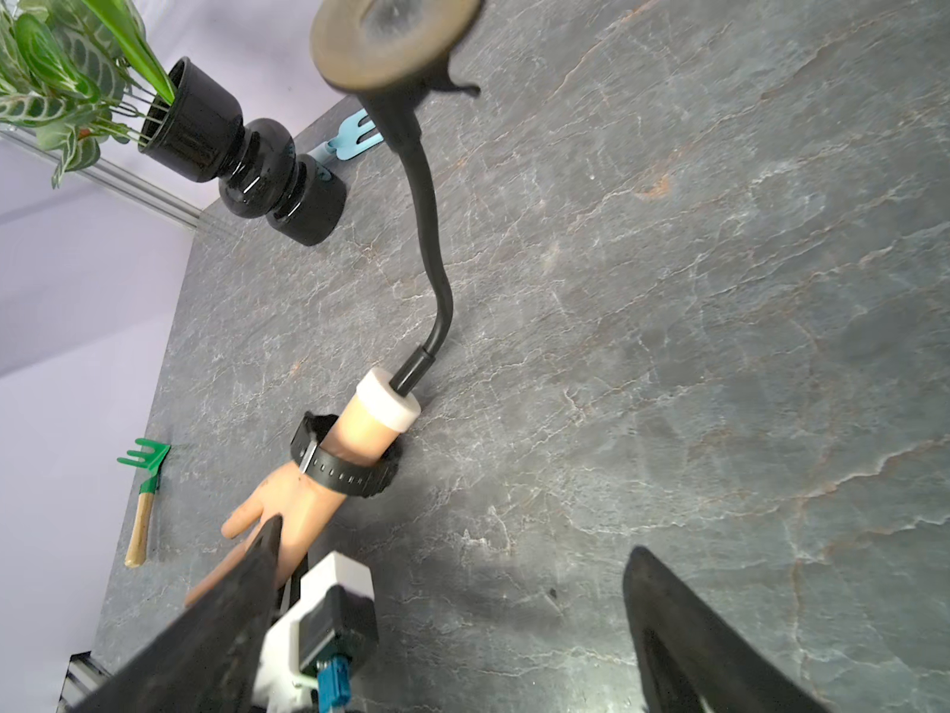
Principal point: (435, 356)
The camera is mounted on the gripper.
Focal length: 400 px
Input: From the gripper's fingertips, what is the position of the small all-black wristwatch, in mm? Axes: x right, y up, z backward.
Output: (-72, -27, -169)
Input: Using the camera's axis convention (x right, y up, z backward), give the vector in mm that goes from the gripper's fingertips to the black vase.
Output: (-230, 233, -276)
